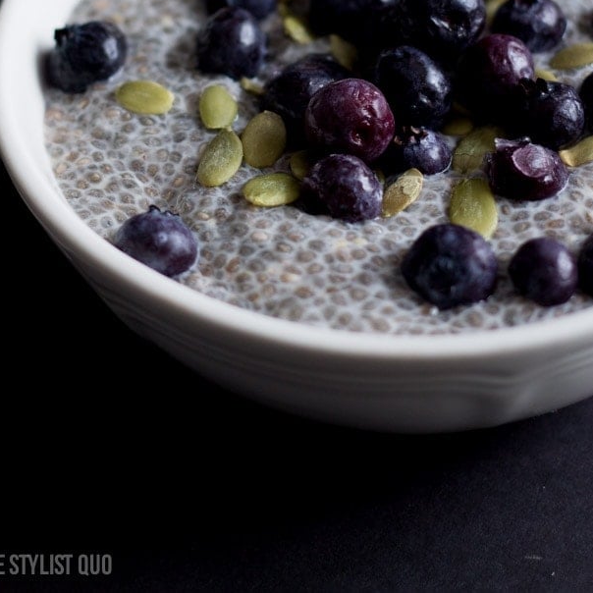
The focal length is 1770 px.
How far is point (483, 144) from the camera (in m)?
0.277
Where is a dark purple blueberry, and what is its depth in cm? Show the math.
Location: (434, 15)
Edge pixels: (379, 27), (483, 4)
Size in the image = sqrt((483 - 379)^2 + (27 - 4)^2) = 107 px
Actual size: about 1.7 cm
Distance = focal length * actual size / size in the image = 1770 * 1.7 / 107 = 28.1 cm
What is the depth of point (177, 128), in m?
0.286
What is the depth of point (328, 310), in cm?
25.5
